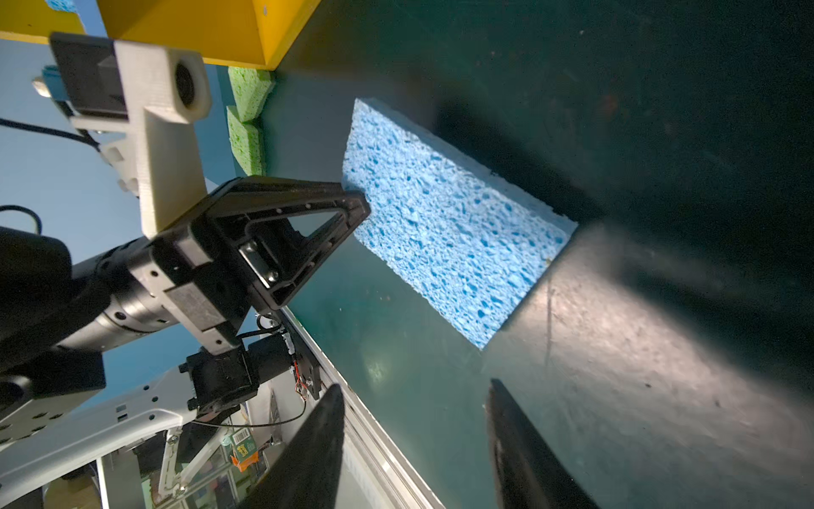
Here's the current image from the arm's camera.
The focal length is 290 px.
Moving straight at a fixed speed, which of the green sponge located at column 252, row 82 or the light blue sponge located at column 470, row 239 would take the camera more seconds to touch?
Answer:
the green sponge
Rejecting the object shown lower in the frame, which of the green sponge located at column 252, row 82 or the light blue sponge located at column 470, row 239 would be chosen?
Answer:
the green sponge
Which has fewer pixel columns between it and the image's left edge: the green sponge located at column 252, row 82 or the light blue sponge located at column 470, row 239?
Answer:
the green sponge
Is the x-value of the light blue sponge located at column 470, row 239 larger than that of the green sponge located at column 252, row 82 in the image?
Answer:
yes
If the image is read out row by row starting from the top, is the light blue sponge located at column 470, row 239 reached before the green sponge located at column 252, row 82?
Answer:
no
